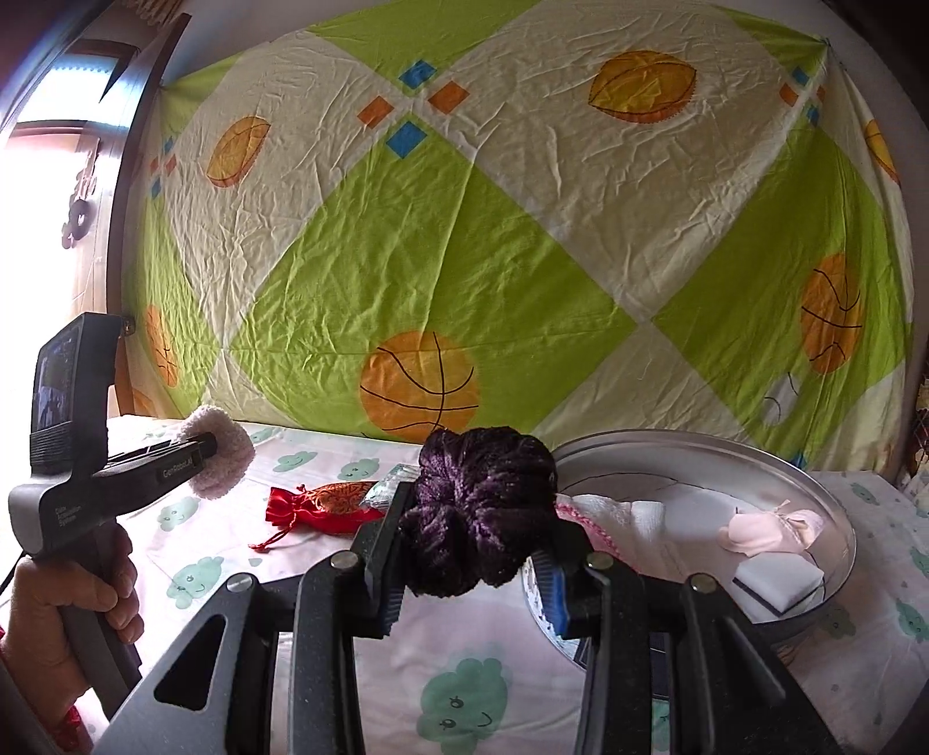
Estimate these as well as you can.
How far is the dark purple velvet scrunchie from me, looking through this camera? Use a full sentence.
From the lens, the dark purple velvet scrunchie is about 8.9 centimetres away.
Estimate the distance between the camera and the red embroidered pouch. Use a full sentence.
The camera sees the red embroidered pouch at a depth of 27.6 centimetres.
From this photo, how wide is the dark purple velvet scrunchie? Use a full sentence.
The span of the dark purple velvet scrunchie from edge to edge is 4.3 centimetres.
